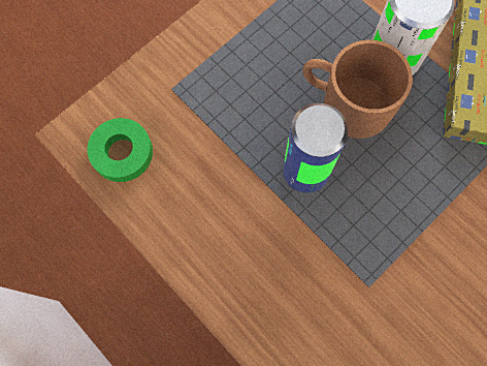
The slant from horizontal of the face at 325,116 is 0°.
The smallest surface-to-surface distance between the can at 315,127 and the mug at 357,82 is 34 millimetres.
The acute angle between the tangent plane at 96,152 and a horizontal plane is 0°.
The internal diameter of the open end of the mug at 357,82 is 77 millimetres.
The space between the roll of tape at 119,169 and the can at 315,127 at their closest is 152 millimetres.
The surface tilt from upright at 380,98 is 89°.
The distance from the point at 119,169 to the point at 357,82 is 298 millimetres.
